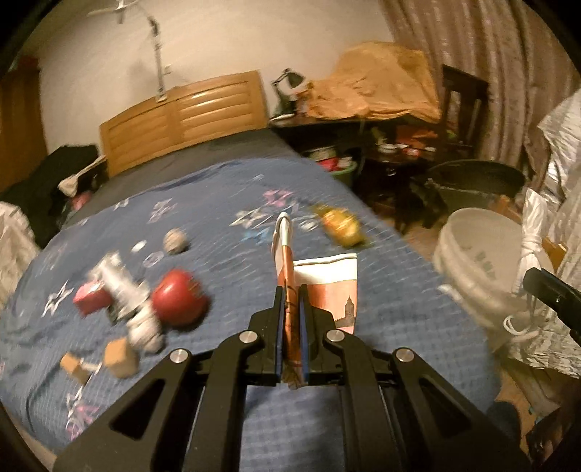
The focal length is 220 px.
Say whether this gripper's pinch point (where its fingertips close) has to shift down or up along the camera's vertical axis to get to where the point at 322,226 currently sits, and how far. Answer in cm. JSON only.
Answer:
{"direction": "up", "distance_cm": 5.9}

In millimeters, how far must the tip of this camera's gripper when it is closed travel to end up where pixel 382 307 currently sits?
152

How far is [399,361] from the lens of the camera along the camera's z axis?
0.203 feet

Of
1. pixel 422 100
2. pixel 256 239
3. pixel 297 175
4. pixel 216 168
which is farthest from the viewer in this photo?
pixel 422 100

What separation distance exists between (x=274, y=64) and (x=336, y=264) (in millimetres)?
1970

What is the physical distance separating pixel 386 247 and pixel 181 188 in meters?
0.74

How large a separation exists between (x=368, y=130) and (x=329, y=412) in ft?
4.86

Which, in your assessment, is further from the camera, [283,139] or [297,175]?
[283,139]

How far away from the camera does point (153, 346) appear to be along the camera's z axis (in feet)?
0.71

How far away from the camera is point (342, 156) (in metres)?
1.34

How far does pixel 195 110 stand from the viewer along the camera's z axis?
145.0cm

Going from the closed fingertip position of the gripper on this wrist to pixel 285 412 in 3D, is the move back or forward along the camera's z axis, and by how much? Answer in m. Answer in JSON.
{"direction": "forward", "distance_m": 0.028}

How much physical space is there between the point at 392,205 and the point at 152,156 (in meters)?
1.85

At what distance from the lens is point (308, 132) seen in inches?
49.92

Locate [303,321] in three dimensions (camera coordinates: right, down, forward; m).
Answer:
(0.005, 0.034, 0.089)

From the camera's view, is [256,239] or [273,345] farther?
[256,239]

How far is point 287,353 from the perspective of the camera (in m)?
0.09

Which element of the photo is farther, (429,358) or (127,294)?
(127,294)

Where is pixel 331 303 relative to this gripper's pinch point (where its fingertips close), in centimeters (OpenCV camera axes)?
(2.4, 0.4, 0.1)

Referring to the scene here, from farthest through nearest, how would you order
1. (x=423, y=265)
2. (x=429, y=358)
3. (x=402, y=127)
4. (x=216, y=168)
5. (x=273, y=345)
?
(x=402, y=127) > (x=216, y=168) > (x=423, y=265) > (x=429, y=358) > (x=273, y=345)

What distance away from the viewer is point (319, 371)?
2.56 inches

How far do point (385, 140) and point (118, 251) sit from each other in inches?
58.94

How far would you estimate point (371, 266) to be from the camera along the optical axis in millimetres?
296

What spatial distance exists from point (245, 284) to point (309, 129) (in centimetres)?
123.2

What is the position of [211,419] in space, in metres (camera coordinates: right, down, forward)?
(-0.021, 0.047, 0.041)

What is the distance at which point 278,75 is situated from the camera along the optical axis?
149.6 cm

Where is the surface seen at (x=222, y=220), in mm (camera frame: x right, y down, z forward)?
(-156, -44, 478)
